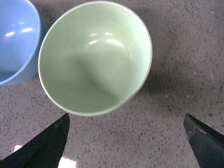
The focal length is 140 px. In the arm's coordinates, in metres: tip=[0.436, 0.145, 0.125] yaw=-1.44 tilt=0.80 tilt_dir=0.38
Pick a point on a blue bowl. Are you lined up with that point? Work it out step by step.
Blue bowl: at (15, 40)
Spot straight below the gripper: (134, 118)
Offset right in the picture ≈ -0.202 m
Offset up in the picture ≈ 0.133 m
Picture right, in the arm's axes = (cos(yaw), sin(yaw)) = (cos(-1.44), sin(-1.44)) = (0.130, -0.991)
Picture up, in the arm's axes = (-sin(yaw), cos(yaw)) = (0.991, 0.130)
Move = offset right * picture right + offset up * picture up = -0.202 * (0.130, -0.991) + 0.133 * (0.991, 0.130) = (0.106, 0.217) m
New position = tip + move = (0.436, 0.145) + (0.106, 0.217) = (0.542, 0.362) m
Length of the move = sqrt(0.106^2 + 0.217^2) = 0.242 m
Lined up (within 0.02 m)? 0.242 >= 0.02, so no
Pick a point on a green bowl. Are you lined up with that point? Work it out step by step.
Green bowl: at (94, 58)
Spot straight below the gripper: (134, 118)
Offset right in the picture ≈ -0.058 m
Offset up in the picture ≈ 0.090 m
Picture right, in the arm's axes = (cos(yaw), sin(yaw)) = (cos(-1.44), sin(-1.44)) = (0.130, -0.991)
Picture up, in the arm's axes = (-sin(yaw), cos(yaw)) = (0.991, 0.130)
Move = offset right * picture right + offset up * picture up = -0.058 * (0.130, -0.991) + 0.090 * (0.991, 0.130) = (0.082, 0.069) m
New position = tip + move = (0.436, 0.145) + (0.082, 0.069) = (0.518, 0.214) m
Length of the move = sqrt(0.082^2 + 0.069^2) = 0.107 m
Lined up (within 0.02 m)? 0.107 >= 0.02, so no
